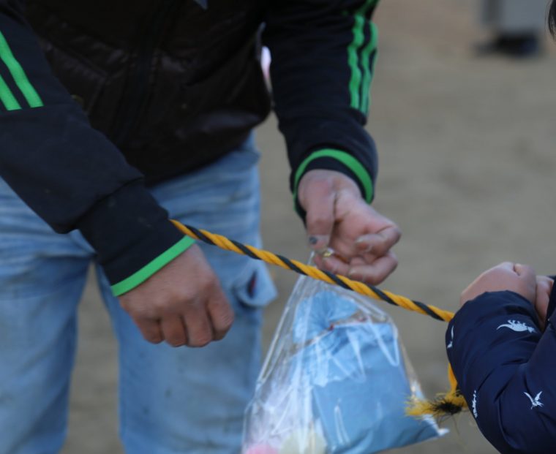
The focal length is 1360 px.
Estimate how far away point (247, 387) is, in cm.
154.2
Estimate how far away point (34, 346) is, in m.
1.393
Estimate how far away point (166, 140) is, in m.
1.409
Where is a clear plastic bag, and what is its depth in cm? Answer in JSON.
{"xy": [334, 380], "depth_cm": 129.3}
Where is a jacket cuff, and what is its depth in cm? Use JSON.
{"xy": [132, 237], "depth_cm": 115.6}
